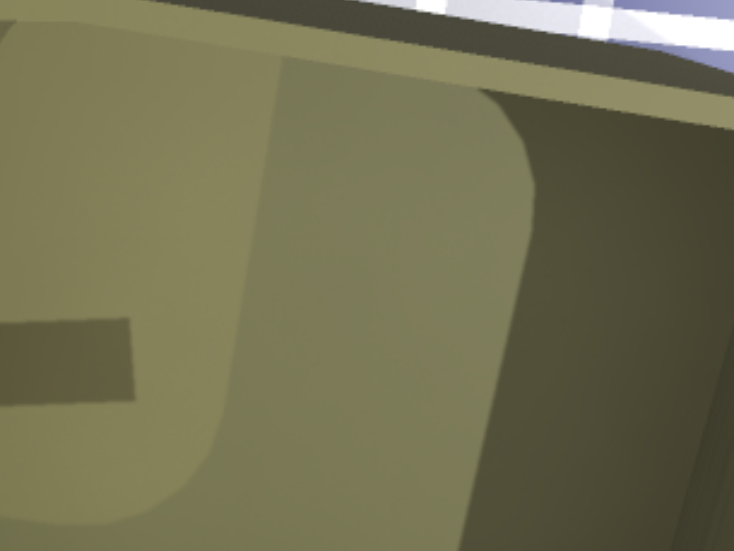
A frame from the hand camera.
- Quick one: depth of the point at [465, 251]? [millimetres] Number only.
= 235
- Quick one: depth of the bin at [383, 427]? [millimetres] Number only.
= 244
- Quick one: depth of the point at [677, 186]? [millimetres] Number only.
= 236
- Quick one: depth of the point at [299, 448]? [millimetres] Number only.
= 244
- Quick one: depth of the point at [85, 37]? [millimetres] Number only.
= 217
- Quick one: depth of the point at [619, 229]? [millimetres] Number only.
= 237
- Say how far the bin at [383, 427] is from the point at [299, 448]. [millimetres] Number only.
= 18
